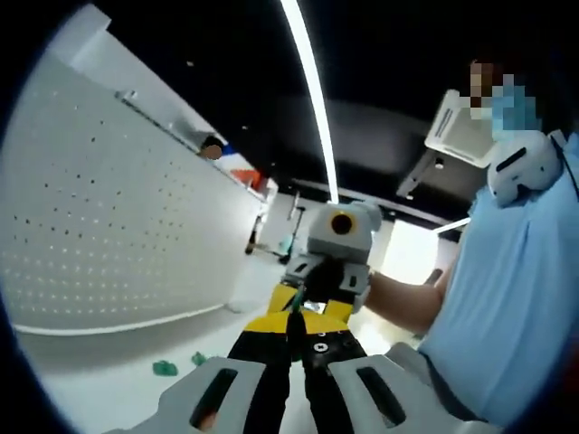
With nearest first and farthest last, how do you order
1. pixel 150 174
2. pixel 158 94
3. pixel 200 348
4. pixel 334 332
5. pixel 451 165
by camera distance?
pixel 334 332
pixel 150 174
pixel 200 348
pixel 158 94
pixel 451 165

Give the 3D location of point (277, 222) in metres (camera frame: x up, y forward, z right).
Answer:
(-0.047, 5.459, -0.433)

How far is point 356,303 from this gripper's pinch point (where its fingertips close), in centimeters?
6.9

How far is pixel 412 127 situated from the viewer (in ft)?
6.687

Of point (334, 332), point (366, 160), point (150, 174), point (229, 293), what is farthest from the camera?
point (366, 160)

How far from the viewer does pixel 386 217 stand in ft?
17.087

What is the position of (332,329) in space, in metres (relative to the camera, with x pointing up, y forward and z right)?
(-0.052, 0.080, 0.019)

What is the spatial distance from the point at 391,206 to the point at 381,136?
8.799ft

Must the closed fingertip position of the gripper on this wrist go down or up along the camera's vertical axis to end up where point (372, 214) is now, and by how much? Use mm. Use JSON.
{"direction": "up", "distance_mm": 59}

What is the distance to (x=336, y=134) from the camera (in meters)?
2.792

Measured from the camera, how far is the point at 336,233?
0.691ft

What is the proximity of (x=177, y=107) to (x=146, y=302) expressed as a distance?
9.797 ft

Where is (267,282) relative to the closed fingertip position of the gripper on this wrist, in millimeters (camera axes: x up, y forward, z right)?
(-307, 950, -144)

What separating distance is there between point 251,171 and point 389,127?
10.850ft

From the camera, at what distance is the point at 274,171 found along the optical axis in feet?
15.553

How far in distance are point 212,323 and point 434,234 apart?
632.5cm

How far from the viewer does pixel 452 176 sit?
8.259 feet

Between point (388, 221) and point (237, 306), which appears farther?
point (388, 221)

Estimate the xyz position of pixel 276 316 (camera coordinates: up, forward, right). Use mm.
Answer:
(-53, 97, -9)

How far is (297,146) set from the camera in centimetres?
338.8

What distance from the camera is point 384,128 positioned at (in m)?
2.303

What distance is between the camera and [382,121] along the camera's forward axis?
218.1 cm

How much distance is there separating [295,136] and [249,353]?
11.108 feet

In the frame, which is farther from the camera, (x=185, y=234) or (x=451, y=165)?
(x=451, y=165)

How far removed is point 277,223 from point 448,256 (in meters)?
5.576

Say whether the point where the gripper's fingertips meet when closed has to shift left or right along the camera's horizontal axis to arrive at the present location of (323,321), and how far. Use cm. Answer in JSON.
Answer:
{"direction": "right", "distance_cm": 1.9}
